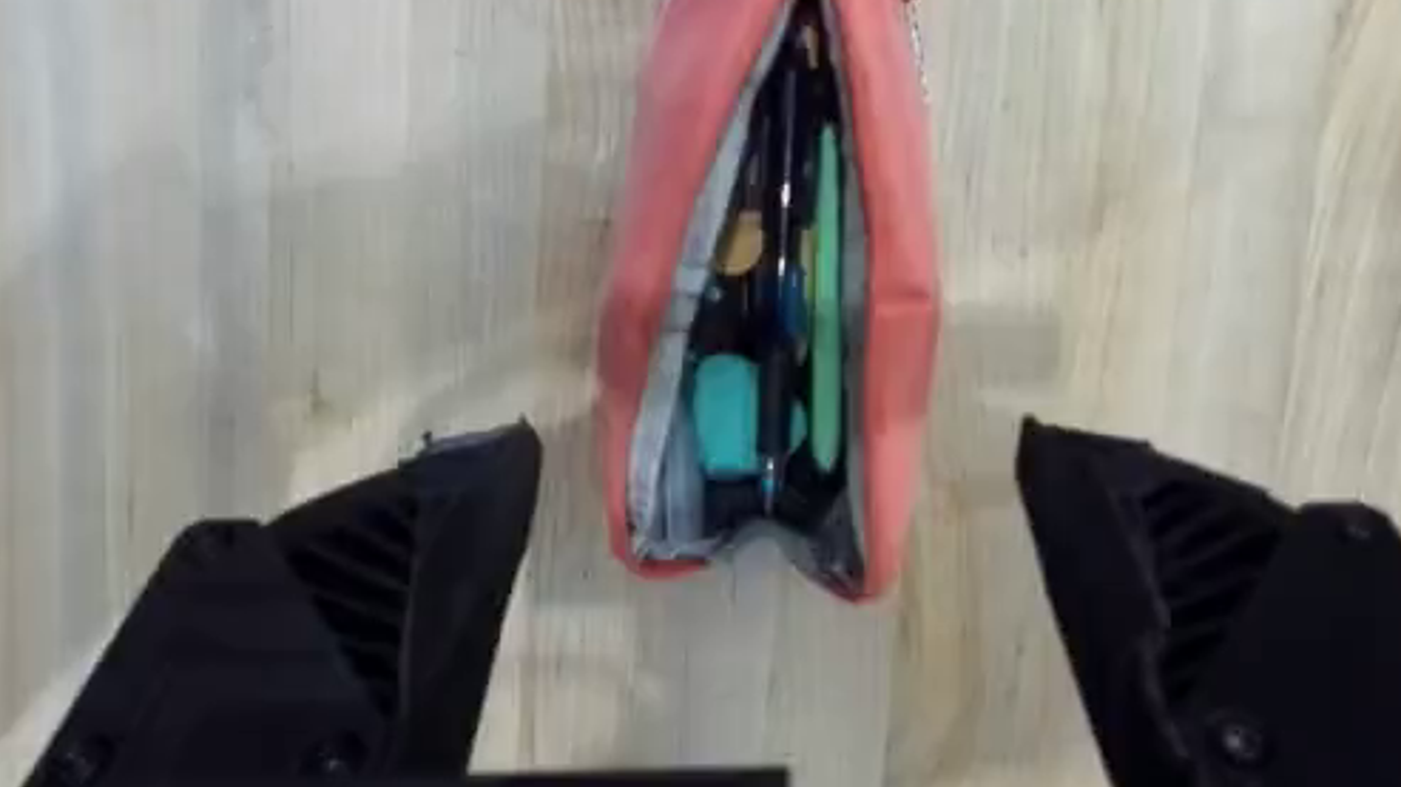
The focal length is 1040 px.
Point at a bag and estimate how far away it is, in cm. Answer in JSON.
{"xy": [771, 302], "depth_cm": 33.1}
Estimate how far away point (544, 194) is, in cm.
35.8
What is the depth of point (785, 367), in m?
0.34
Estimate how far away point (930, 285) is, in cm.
28.9
